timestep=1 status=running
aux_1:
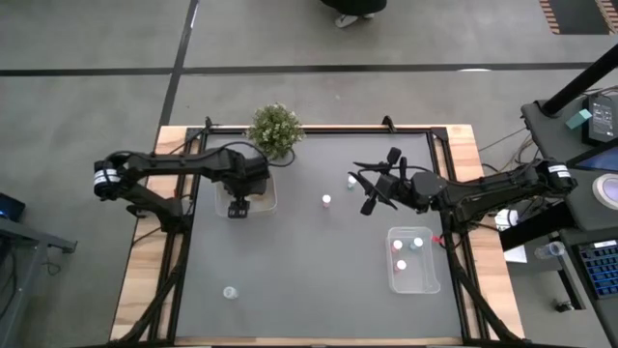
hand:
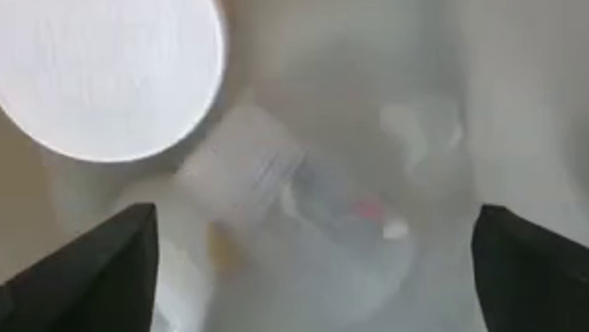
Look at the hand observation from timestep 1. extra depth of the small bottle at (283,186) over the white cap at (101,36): 81 mm
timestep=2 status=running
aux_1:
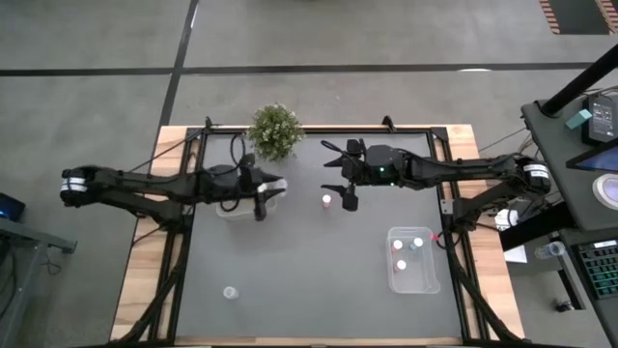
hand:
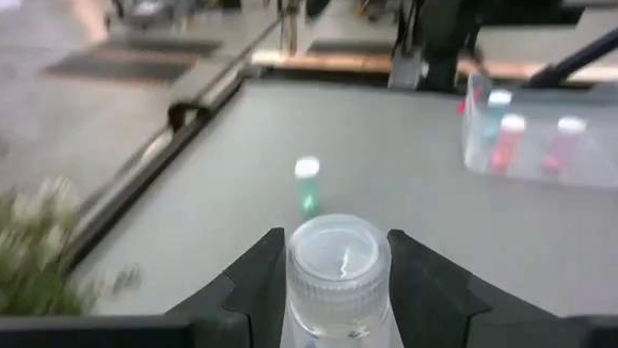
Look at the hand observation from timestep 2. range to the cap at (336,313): 101 mm
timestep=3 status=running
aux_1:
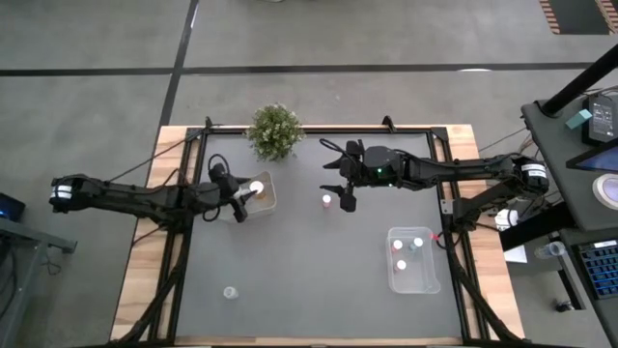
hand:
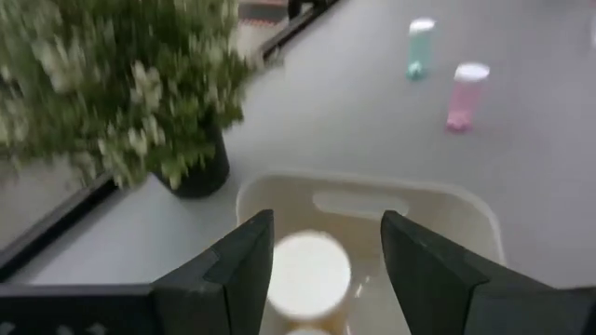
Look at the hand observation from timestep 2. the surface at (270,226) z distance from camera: 406 mm
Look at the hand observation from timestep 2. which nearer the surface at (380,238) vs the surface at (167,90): the surface at (380,238)
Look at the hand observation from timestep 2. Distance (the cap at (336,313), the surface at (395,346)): 225 mm
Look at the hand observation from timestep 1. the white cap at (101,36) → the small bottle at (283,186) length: 93 mm
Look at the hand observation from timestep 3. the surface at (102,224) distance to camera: 296 mm
